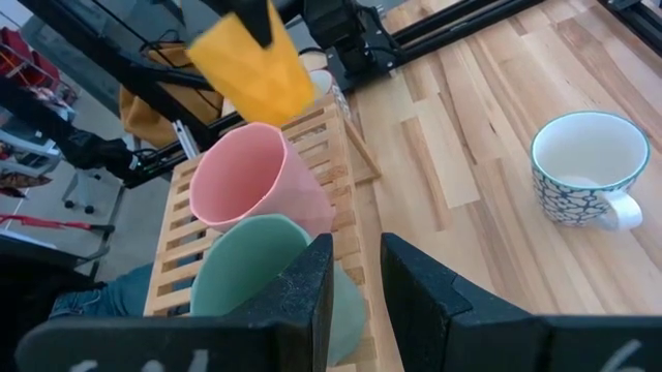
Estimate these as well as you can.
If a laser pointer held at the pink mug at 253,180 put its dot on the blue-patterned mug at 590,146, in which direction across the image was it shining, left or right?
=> Right
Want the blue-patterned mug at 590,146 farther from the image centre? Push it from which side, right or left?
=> Left
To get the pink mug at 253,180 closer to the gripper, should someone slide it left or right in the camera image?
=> Right
